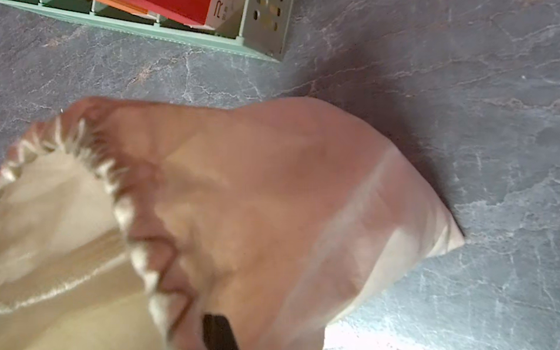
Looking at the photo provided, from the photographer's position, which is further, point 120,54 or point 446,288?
point 120,54

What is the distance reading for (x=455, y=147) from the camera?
333mm

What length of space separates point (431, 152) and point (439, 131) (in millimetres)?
17

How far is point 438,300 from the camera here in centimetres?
35.0

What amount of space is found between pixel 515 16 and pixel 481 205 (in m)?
0.13

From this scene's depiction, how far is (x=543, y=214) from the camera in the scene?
0.32 meters

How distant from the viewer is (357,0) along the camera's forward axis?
0.34 m

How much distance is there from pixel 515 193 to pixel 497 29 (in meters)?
0.11

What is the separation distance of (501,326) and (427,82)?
171 millimetres

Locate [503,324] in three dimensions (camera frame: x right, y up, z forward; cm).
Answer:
(15.2, -9.5, 33.8)

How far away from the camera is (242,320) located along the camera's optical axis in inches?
5.13

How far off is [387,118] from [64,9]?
1.127 ft

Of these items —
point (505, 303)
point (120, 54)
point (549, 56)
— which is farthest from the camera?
point (120, 54)

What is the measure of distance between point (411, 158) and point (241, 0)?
7.12 inches

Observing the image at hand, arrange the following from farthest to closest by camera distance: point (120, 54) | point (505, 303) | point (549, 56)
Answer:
point (120, 54), point (505, 303), point (549, 56)

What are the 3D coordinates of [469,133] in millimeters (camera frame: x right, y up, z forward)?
(136, 32, 329)

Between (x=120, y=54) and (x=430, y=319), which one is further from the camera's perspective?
(x=120, y=54)

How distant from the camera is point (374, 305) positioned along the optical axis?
0.37 metres

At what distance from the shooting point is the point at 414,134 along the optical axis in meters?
0.34

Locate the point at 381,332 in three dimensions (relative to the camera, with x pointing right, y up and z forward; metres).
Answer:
(0.076, -0.116, 0.366)

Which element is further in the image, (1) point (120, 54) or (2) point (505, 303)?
(1) point (120, 54)

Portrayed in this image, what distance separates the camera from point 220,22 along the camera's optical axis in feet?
0.98

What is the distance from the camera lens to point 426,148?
0.34 metres
